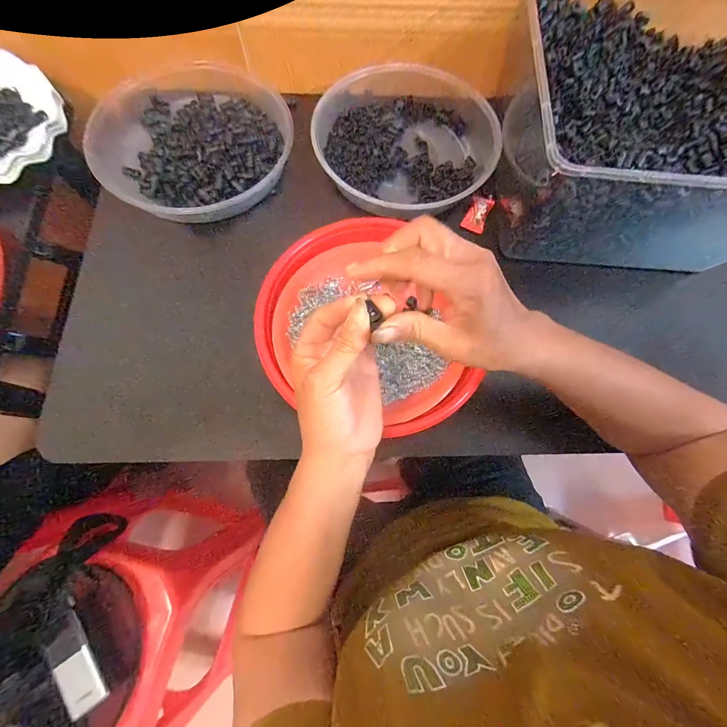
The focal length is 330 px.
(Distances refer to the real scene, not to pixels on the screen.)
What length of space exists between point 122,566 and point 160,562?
0.178ft

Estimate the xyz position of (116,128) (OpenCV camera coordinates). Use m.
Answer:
(-0.306, -0.292, 0.409)

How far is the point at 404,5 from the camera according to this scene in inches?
15.94

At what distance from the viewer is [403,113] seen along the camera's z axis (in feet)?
1.484

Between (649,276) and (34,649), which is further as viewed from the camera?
(34,649)

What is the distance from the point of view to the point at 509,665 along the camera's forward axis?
0.203 m

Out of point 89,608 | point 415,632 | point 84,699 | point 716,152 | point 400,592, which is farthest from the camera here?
point 89,608

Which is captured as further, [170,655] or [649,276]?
[170,655]

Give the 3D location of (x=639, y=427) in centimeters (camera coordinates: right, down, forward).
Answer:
(23.2, 5.4, 27.7)

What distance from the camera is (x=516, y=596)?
24.1 cm

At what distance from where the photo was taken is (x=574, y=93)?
36.5 centimetres

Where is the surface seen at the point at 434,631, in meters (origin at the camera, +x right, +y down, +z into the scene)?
(0.049, 0.186, 0.229)

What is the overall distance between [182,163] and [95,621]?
0.674m

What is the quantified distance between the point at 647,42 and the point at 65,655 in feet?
3.634

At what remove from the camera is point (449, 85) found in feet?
1.411

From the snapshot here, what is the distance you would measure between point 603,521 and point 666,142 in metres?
0.956

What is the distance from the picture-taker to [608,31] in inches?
14.27

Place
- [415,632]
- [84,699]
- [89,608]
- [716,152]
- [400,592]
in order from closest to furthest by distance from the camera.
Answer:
1. [415,632]
2. [400,592]
3. [716,152]
4. [84,699]
5. [89,608]

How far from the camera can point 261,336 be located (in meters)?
0.334

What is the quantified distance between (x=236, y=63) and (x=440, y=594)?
0.645 m

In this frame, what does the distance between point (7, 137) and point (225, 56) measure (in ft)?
0.924

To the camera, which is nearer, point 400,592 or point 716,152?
point 400,592

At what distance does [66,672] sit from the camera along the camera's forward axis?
0.456 meters
